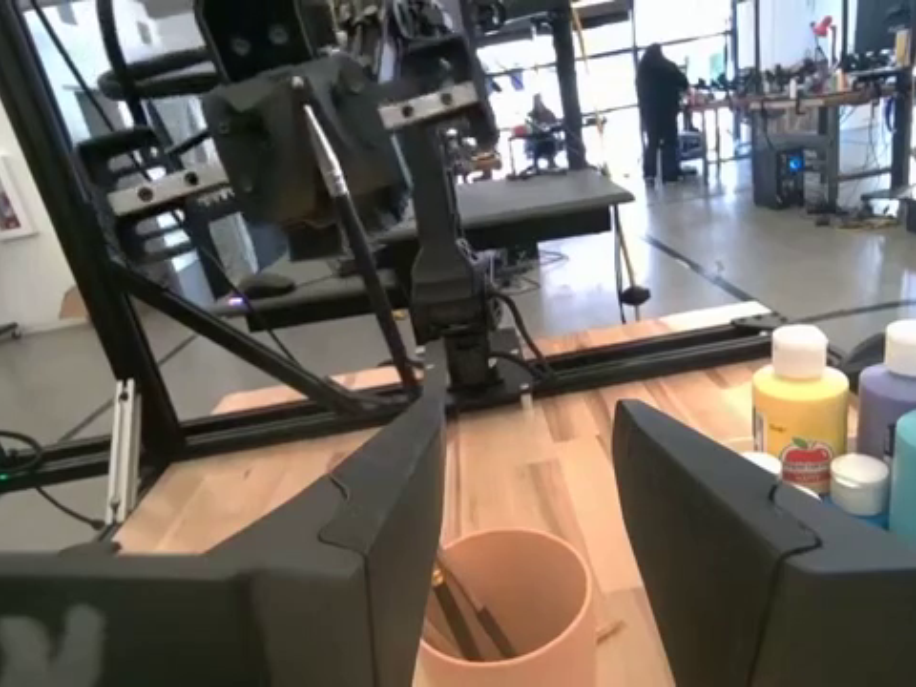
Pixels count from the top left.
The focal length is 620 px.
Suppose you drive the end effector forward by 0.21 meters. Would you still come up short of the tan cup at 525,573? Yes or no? no
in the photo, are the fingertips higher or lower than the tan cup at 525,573 higher
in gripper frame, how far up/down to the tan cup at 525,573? down by 0.143 meters
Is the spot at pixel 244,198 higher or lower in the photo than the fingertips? higher
